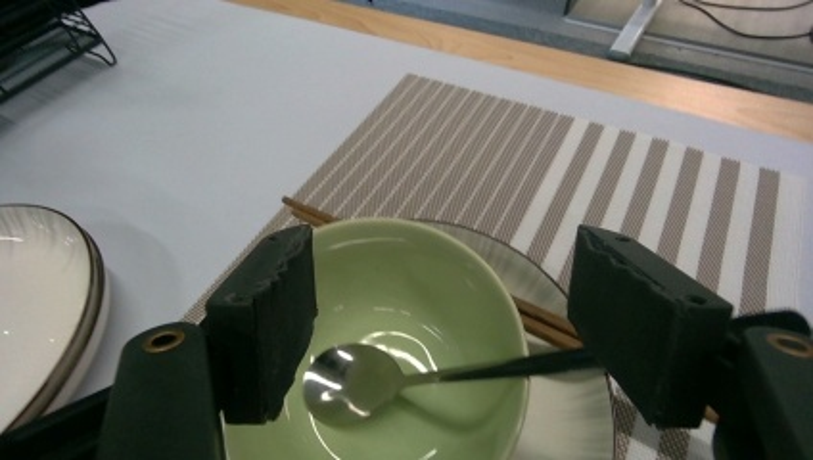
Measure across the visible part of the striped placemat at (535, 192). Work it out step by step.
Actual size ≈ 30.0 cm
Edge pixels: (345, 143), (798, 260)
Apparent size = sqrt((798 - 345)^2 + (260 - 143)^2) = 468 px
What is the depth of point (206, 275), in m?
0.266
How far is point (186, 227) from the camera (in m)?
0.292
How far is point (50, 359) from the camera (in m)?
0.226
